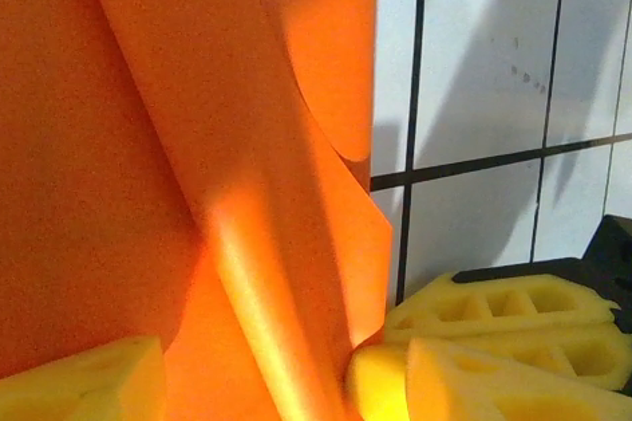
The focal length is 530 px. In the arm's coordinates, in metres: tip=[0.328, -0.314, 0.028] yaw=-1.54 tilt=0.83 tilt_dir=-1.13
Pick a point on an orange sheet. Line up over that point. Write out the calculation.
Orange sheet: pixel (52, 239)
Spot straight below the gripper: (238, 339)
Error right in the picture ≈ -0.031 m
Error up in the picture ≈ 0.025 m
Picture right, in the arm's axes = (cos(yaw), sin(yaw)) = (cos(-1.54), sin(-1.54)) = (0.031, -1.000)
Picture up, in the arm's axes = (-sin(yaw), cos(yaw)) = (1.000, 0.031)
Move = error right × picture right + error up × picture up = -0.031 × (0.031, -1.000) + 0.025 × (1.000, 0.031) = (0.024, 0.032) m
Goal = tip + move = (0.328, -0.314) + (0.024, 0.032) = (0.352, -0.282) m
Distance to move = √(0.024² + 0.032²) = 0.040 m
Already lined up (within 0.02 m)? 0.040 ≥ 0.02, so no
